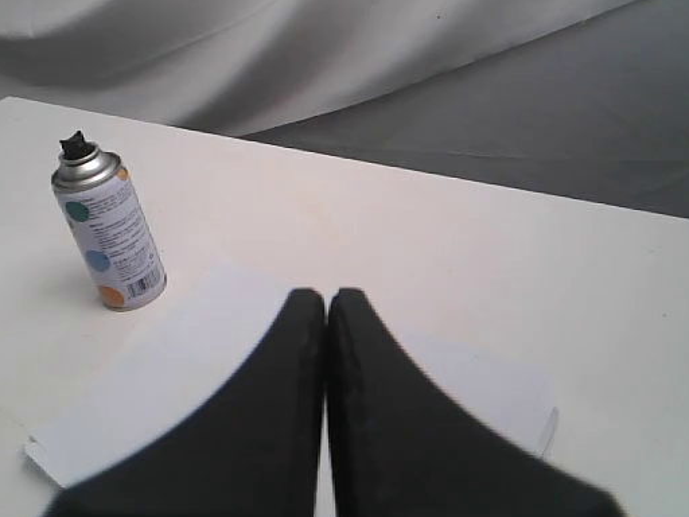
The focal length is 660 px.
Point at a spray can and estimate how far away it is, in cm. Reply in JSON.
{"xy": [92, 182], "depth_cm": 51.3}
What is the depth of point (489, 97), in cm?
90.2
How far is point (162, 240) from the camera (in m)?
0.664
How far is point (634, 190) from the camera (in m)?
0.882
